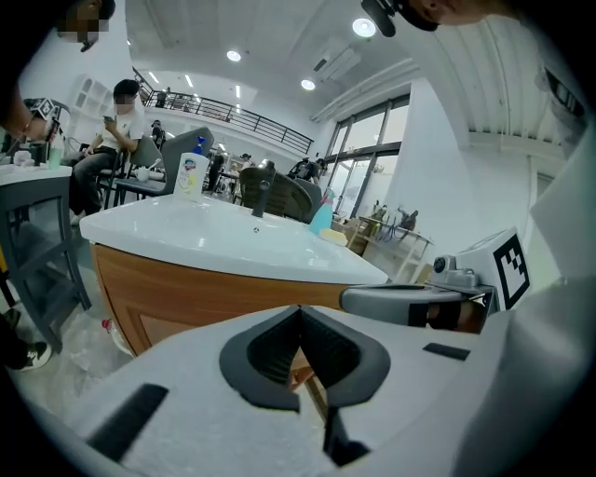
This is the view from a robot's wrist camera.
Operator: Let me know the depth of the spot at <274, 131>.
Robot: 4.85 meters
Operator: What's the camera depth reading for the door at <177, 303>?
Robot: 0.16 meters
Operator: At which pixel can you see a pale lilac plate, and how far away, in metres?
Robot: The camera can't see the pale lilac plate from here.
